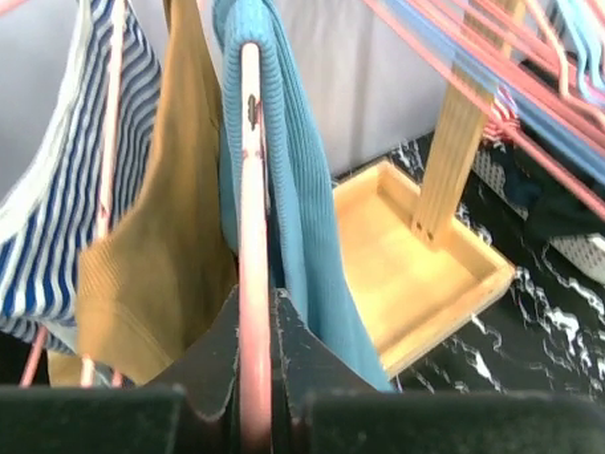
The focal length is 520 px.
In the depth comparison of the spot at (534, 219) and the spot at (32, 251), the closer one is the spot at (32, 251).
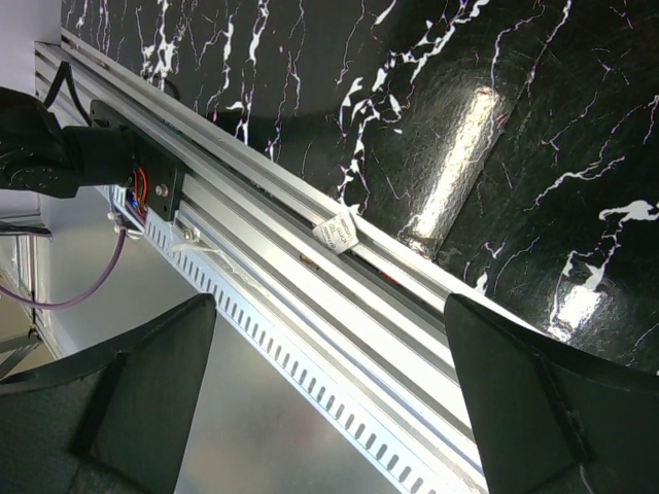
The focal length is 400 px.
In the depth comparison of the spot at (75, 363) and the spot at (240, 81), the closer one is the spot at (75, 363).
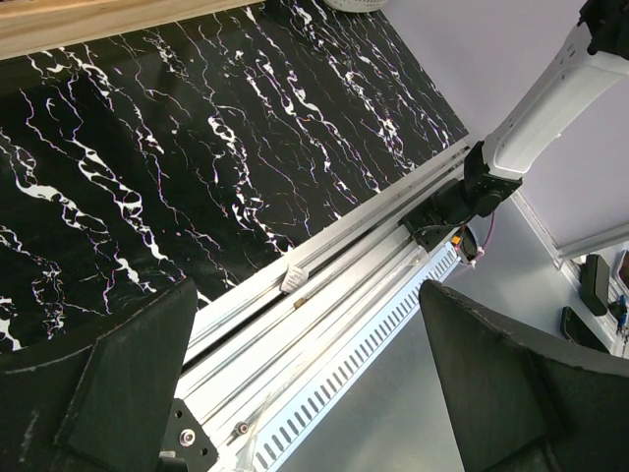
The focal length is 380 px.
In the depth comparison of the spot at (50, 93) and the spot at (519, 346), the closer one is the spot at (519, 346).
